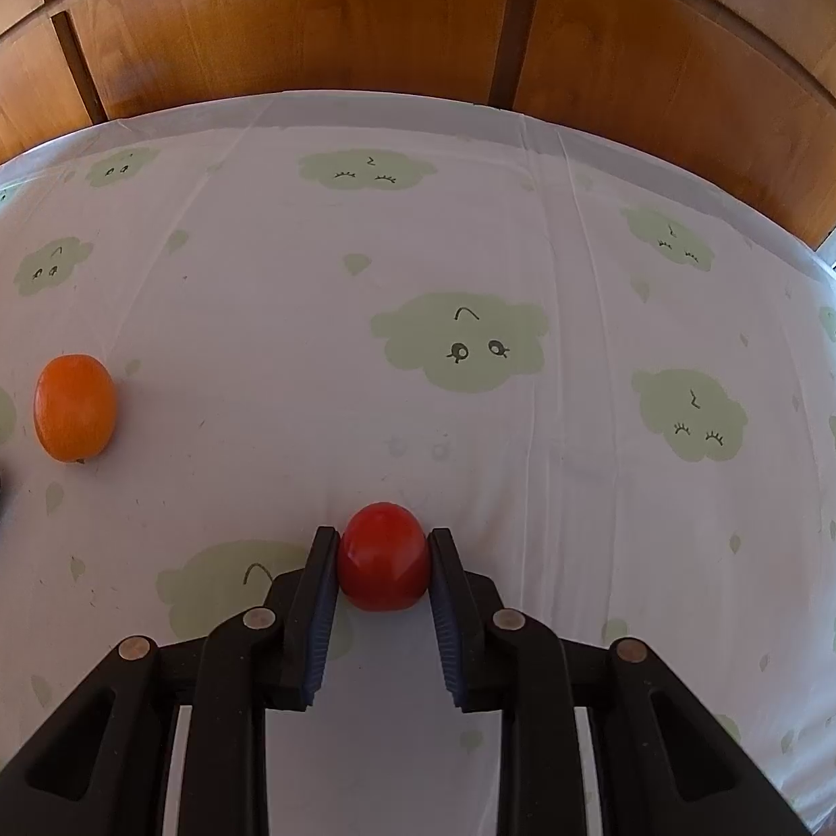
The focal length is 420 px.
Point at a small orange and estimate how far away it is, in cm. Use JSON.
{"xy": [74, 389], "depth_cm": 11.3}
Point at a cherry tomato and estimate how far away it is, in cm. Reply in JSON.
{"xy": [382, 548], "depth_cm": 10.4}
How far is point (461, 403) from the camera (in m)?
0.14
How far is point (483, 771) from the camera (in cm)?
9.5
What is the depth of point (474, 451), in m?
0.14
